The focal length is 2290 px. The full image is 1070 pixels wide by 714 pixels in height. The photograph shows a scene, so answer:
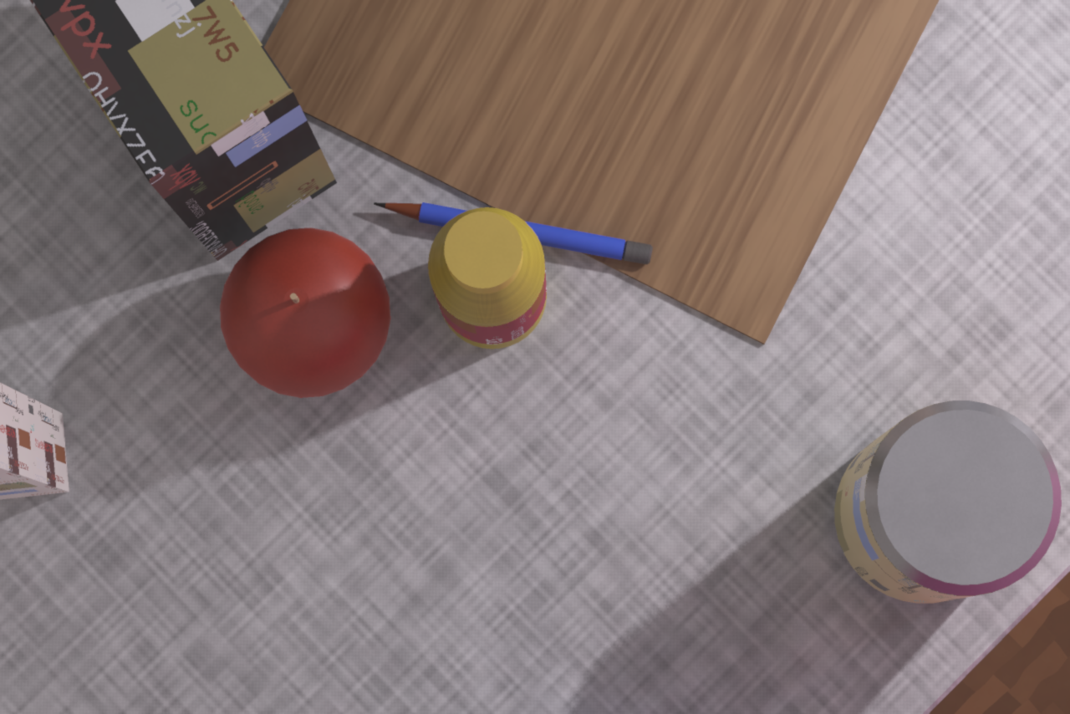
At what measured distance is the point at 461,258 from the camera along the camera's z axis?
2.873ft

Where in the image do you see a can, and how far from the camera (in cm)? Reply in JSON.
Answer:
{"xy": [949, 504], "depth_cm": 86.0}

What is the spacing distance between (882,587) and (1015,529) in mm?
95

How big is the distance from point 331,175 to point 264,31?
7.8 cm

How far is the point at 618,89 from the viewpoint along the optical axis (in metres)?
0.993

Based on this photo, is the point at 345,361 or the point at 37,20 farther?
the point at 37,20

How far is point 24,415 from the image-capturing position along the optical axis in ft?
2.976

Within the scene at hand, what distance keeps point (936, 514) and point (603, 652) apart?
0.568 feet

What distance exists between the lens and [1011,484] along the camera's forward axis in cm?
86.0

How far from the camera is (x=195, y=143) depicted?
82.8 centimetres

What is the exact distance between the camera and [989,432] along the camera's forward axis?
86.3cm

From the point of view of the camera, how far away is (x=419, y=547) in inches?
38.20

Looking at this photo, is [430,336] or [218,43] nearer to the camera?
[218,43]

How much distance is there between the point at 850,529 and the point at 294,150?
0.269 metres

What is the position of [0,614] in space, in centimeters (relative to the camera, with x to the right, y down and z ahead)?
(-22.6, 10.9, 96.9)

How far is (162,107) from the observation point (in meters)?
0.830

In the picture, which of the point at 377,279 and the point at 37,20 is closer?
the point at 377,279

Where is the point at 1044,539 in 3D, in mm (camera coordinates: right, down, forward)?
(191, 68, 858)
